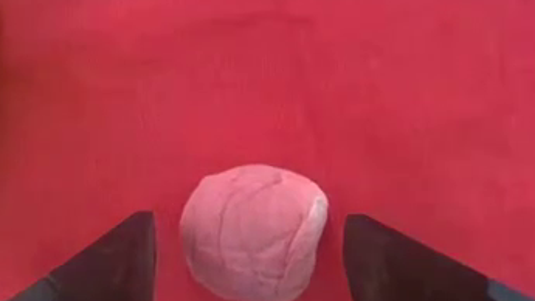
Not the length, the width: how wide is the small pink-red fruit?
=> Around 31 mm across.
how far away is the small pink-red fruit from the camera in this shot
=> The camera is 110 mm from the small pink-red fruit.
